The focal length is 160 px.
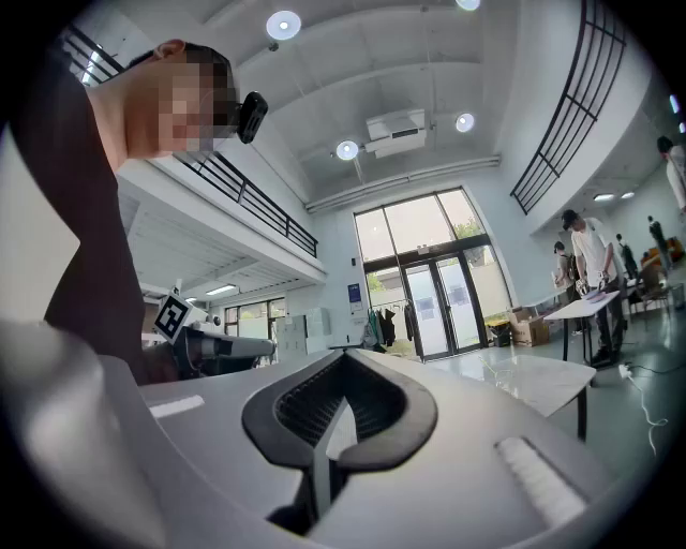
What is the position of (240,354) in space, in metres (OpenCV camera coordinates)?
(-0.150, 0.119, 0.192)

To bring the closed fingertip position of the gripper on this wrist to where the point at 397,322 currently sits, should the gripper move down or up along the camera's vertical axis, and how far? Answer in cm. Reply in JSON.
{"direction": "down", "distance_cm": 111.8}

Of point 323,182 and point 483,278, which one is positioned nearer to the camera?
point 483,278

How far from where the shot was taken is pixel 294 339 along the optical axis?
3484mm

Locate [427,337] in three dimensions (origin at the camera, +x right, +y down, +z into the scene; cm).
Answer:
(182.0, 149.5, 329.0)

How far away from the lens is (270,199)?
9.235ft

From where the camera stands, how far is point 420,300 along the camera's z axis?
356.2 centimetres

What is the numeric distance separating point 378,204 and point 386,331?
11.346 feet

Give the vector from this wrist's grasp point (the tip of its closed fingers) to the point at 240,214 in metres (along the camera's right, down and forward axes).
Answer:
(-1.405, -0.801, 1.779)

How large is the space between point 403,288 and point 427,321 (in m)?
0.92

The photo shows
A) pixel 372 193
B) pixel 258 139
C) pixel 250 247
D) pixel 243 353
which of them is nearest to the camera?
pixel 243 353

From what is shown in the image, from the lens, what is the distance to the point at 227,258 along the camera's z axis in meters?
2.65

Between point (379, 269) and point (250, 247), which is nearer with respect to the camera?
point (250, 247)

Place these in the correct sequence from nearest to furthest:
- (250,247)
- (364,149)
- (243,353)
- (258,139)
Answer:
(243,353) < (250,247) < (258,139) < (364,149)

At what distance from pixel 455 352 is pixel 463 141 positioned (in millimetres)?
5943

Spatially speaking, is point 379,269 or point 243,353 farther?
point 379,269

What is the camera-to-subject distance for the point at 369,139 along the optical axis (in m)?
3.60

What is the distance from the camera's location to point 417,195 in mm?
4255

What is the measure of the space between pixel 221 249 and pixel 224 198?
1074 mm

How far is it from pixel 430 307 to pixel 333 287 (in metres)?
2.34

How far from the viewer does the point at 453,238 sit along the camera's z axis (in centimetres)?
363.9

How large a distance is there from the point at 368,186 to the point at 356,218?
1.01m

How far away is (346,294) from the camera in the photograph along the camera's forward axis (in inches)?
150.61

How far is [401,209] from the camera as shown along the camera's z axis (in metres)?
4.36

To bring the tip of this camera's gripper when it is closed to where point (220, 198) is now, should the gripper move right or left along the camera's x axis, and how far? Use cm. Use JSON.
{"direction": "left", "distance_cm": 153.2}

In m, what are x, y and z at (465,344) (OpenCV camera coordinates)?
(2.651, 1.641, 2.946)

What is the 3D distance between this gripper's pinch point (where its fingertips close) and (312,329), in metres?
3.64
